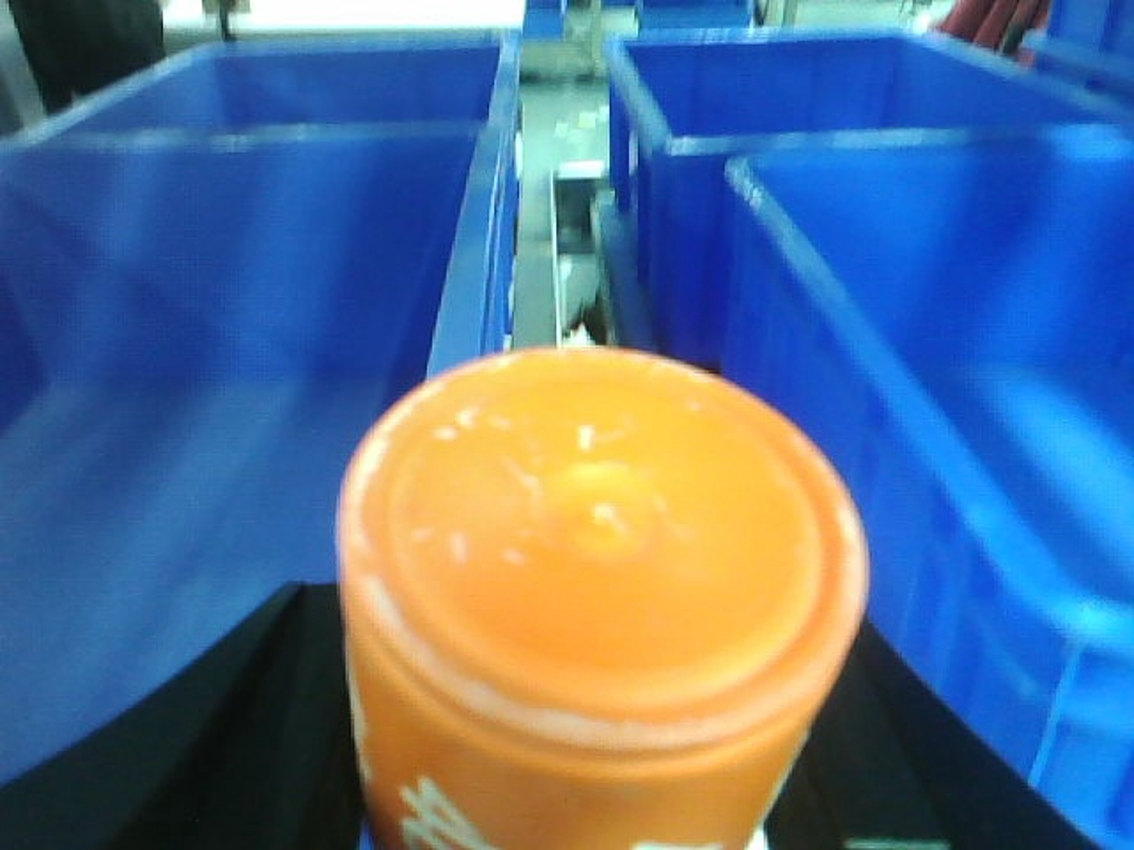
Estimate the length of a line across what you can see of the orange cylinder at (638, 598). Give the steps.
Actual size ~ 4.7 cm
Opposite edges: (341, 598), (865, 598)
Apparent size = 865 - 341 = 524 px
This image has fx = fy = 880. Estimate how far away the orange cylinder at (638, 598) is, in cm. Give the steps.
Depth = focal length * actual size / apparent size = 880 * 4.7 / 524 = 7.9 cm
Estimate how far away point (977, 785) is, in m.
0.075
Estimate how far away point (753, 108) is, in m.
0.942
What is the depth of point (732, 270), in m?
0.527
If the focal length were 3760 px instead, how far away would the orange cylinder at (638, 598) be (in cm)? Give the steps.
Depth = focal length * actual size / apparent size = 3760 * 4.7 / 524 = 33.7 cm
